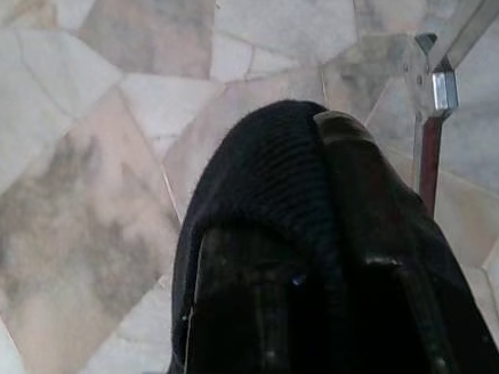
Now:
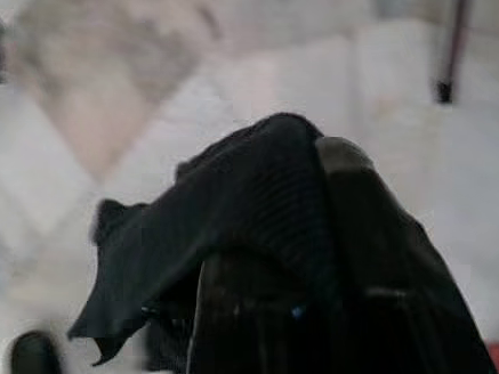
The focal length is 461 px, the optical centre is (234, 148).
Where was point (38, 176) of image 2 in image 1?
out of view
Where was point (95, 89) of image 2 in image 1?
[55, 297]
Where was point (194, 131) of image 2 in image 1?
[150, 354]
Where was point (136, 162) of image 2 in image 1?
out of view
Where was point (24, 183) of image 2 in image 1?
out of view
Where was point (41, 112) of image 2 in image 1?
out of view
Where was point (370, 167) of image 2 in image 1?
on the gripper
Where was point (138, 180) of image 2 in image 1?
out of view
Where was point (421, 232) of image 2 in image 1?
on the gripper
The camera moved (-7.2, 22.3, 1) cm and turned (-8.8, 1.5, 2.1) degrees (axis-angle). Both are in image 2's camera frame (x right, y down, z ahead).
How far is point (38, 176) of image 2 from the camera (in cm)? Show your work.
In image 1: out of view, so can't triangulate
Estimated depth ≈ 69.4 cm
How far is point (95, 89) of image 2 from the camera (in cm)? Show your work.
In image 1: (55, 297)
Lens distortion: small
With the camera's turn undone = (55, 297) rotated by (8.8, -1.5, -2.1) degrees = (52, 229)
Shift in y = 229 - 89 = 140 px
Pixels from centre = 229 - 148 = 81 px
Depth = (focal length × move down - pixels from centre × move ahead) / shift = (461 × 22.3 - 81 × 1) / 140 = (10280.3 - 81) / 140 = 10199.3 / 140 = 72.9 cm
